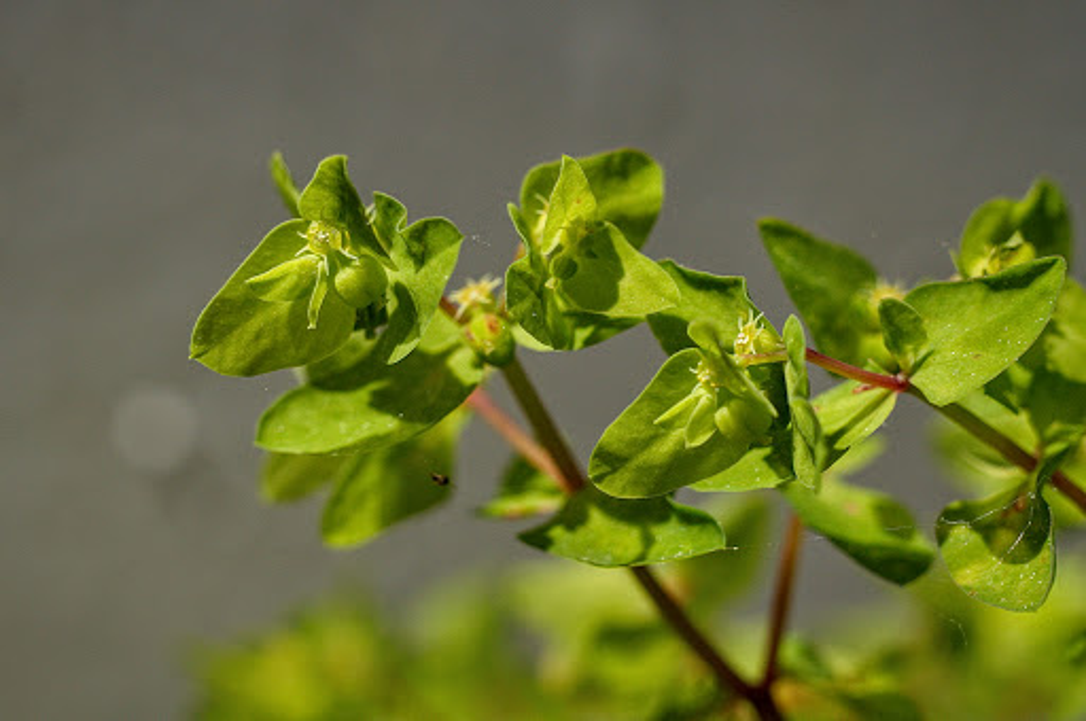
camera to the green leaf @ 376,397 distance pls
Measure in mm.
101 millimeters
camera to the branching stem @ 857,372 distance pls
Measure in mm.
96 millimeters
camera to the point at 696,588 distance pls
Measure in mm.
150 millimeters
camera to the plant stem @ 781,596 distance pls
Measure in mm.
123 millimeters
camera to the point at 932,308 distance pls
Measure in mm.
96 millimeters
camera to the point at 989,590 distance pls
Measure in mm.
95 millimeters
